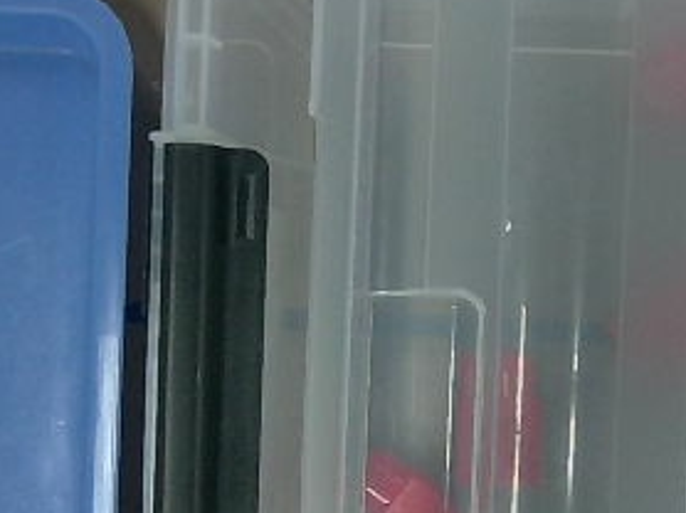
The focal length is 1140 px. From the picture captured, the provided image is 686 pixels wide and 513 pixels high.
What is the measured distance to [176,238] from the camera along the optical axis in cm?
34.8

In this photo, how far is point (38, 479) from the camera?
0.530 m

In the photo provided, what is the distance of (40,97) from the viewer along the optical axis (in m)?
0.531

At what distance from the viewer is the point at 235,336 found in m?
0.352

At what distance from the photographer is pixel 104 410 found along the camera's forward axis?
0.503 meters

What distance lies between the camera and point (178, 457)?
347mm

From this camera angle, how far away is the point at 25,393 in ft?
1.741

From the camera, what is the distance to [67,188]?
0.529 metres

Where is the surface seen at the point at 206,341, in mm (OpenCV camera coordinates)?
(-41, 26, 350)

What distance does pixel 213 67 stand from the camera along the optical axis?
1.167 feet
